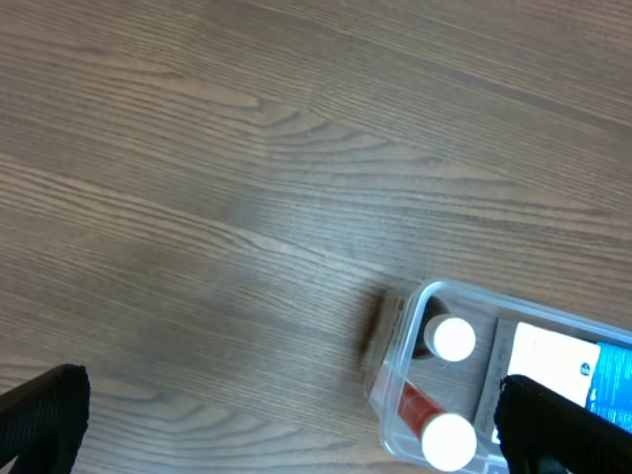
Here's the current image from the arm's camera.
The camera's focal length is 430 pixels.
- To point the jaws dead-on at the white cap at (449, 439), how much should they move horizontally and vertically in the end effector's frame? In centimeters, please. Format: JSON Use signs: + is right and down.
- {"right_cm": 9.8, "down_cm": 15.5}
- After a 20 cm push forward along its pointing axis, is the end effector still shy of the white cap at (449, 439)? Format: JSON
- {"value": false}
